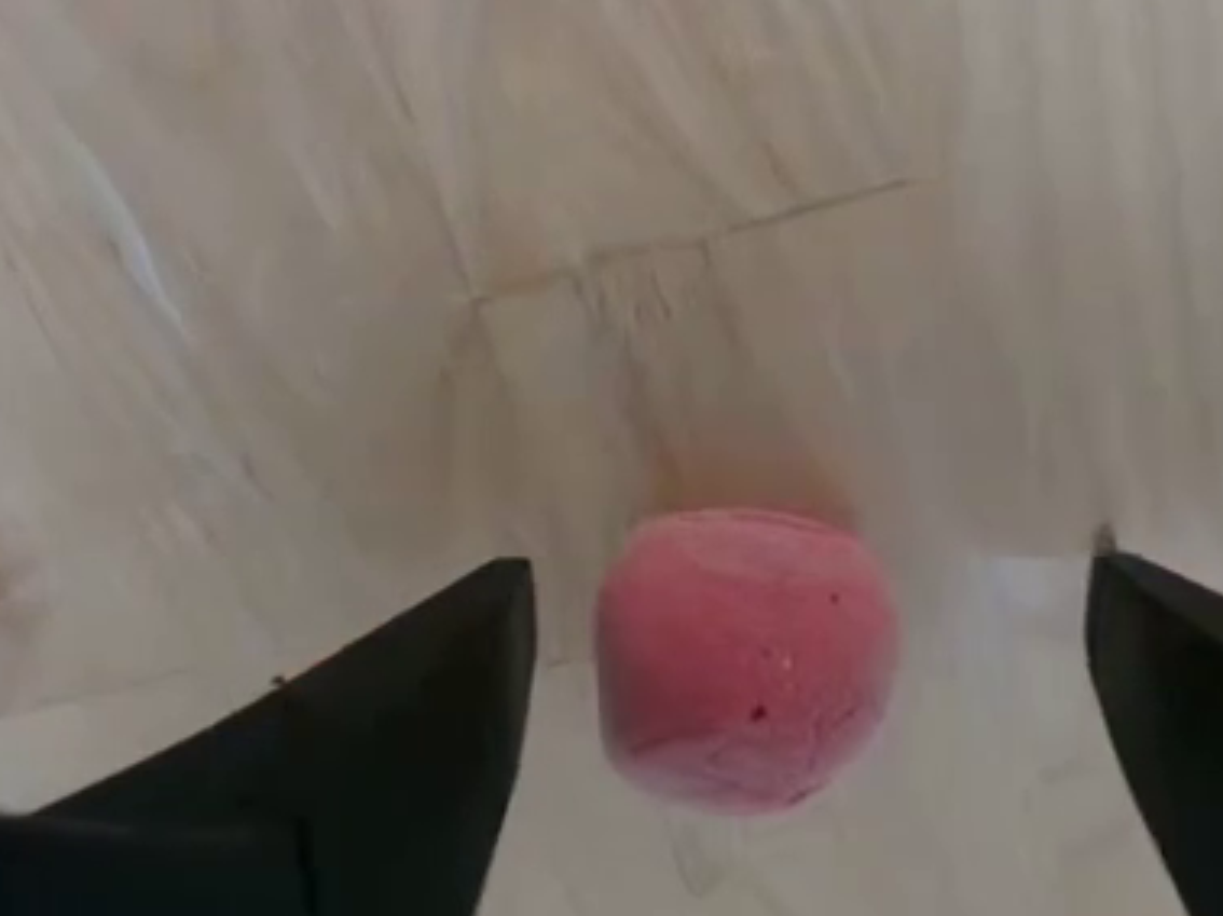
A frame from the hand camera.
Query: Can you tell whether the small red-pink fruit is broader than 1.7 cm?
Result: yep
